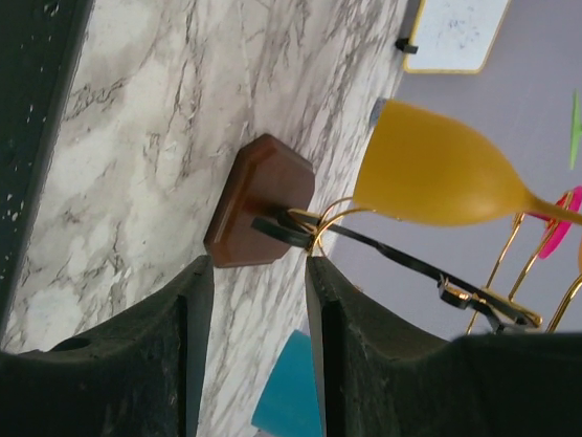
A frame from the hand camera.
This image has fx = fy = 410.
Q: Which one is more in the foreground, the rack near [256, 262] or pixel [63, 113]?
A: Pixel [63, 113], I think.
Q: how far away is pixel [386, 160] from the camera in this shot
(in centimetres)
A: Maybe 26.8 centimetres.
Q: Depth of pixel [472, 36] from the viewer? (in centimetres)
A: Approximately 74.6 centimetres.
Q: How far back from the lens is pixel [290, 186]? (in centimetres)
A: Roughly 46.3 centimetres.
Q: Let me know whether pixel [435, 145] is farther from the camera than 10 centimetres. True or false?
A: true
